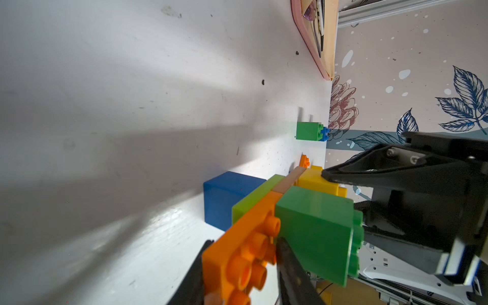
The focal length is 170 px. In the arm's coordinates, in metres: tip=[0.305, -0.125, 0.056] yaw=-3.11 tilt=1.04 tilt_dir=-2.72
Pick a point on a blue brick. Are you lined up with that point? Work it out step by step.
Blue brick: at (226, 197)
Spot straight below the gripper: (243, 246)
Gap right in the picture ~ 0.019 m, after correcting for the viewing angle (in raw pixels, the point is left of the landing spot)
Gap up in the picture ~ 0.013 m
Picture right, in the arm's axes = (cos(yaw), sin(yaw)) = (cos(-3.11), sin(-3.11)) = (-1.000, -0.032)
Picture up, in the arm's axes = (-sin(yaw), cos(yaw)) = (0.032, -1.000)
Move = gap right * picture right + gap up * picture up = 0.019 * (-1.000, -0.032) + 0.013 * (0.032, -1.000) = (-0.019, -0.014) m
Target = tip + move = (0.305, -0.125) + (-0.019, -0.014) = (0.286, -0.139) m
Distance to move = sqrt((-0.019)**2 + (-0.014)**2) = 0.024 m
Lined up (within 0.02 m)? 0.024 >= 0.02, so no
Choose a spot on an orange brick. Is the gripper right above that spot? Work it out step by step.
Orange brick: at (237, 259)
Spot straight below the gripper: (243, 246)
Gap right in the picture ~ -0.024 m
Gap up in the picture ~ 0.014 m, after correcting for the viewing angle (in raw pixels, the point is below the landing spot)
Picture right, in the arm's axes = (cos(yaw), sin(yaw)) = (cos(-3.11), sin(-3.11)) = (-1.000, -0.032)
Picture up, in the arm's axes = (-sin(yaw), cos(yaw)) = (0.032, -1.000)
Move = gap right * picture right + gap up * picture up = -0.024 * (-1.000, -0.032) + 0.014 * (0.032, -1.000) = (0.024, -0.013) m
Target = tip + move = (0.305, -0.125) + (0.024, -0.013) = (0.329, -0.138) m
Distance to move = sqrt(0.024**2 + (-0.013)**2) = 0.027 m
Lined up (within 0.02 m)? 0.027 >= 0.02, so no
